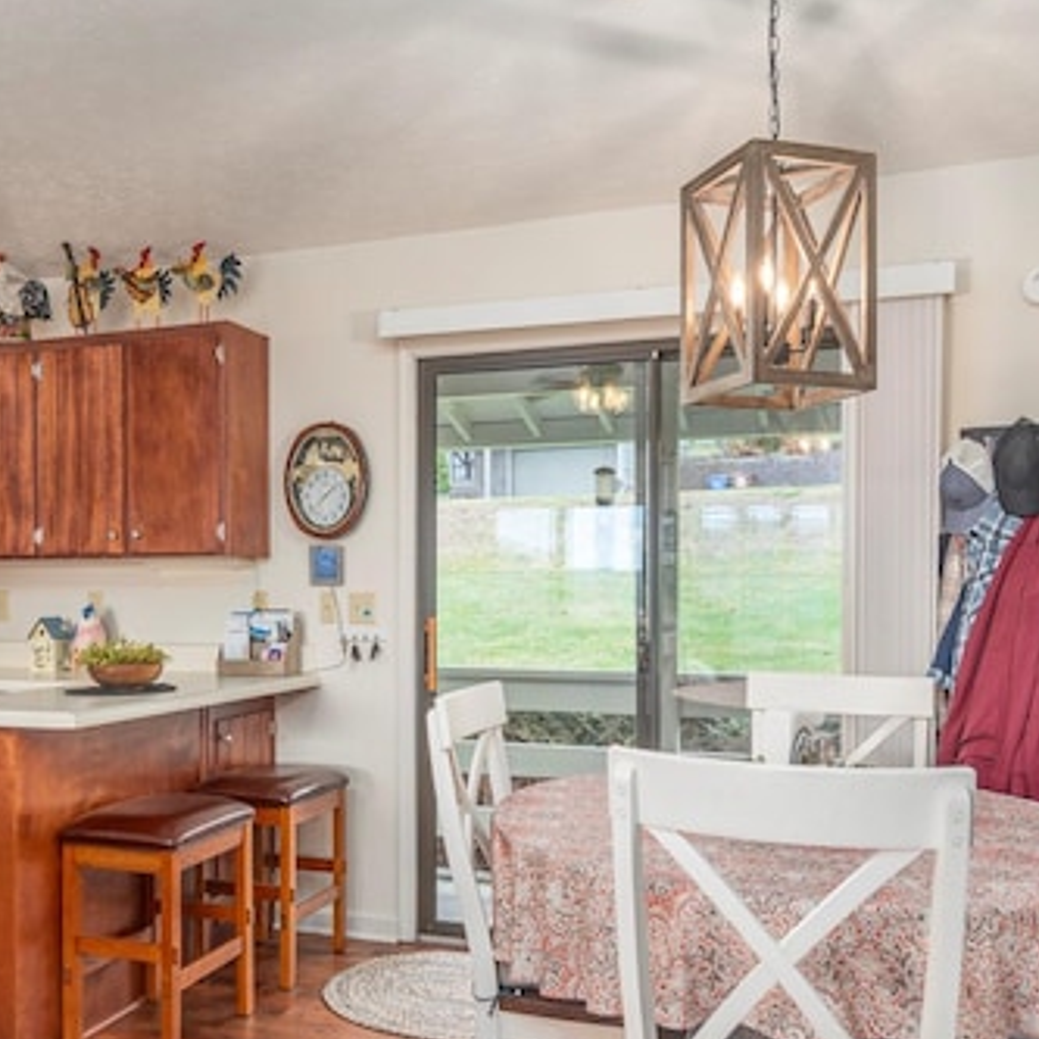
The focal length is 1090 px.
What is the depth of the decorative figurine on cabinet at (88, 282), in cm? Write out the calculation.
Edge pixels: (87, 246), (94, 329)
Physical span ≈ 31.7 cm
Span in the image = √((94 − 87)² + (329 − 246)²) = 83 px
Depth = focal length × physical span ÷ span in the image = 1090 × 31.7 ÷ 83 = 416.3 cm
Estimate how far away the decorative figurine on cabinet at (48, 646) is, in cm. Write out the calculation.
Edge pixels: (50, 615), (50, 677)
Physical span ≈ 23.1 cm
Span in the image = 677 − 615 = 62 px
Depth = focal length × physical span ÷ span in the image = 1090 × 23.1 ÷ 62 = 406.1 cm
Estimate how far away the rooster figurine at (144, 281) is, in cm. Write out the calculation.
Edge pixels: (136, 256), (162, 319)
Physical span ≈ 25.1 cm
Span in the image = √((162 − 136)² + (319 − 256)²) = 68 px
Depth = focal length × physical span ÷ span in the image = 1090 × 25.1 ÷ 68 = 402.3 cm
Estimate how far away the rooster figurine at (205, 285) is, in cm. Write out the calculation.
Edge pixels: (185, 294), (236, 252)
Physical span ≈ 23.9 cm
Span in the image = √((236 − 185)² + (294 − 252)²) = 66 px
Depth = focal length × physical span ÷ span in the image = 1090 × 23.9 ÷ 66 = 394.7 cm
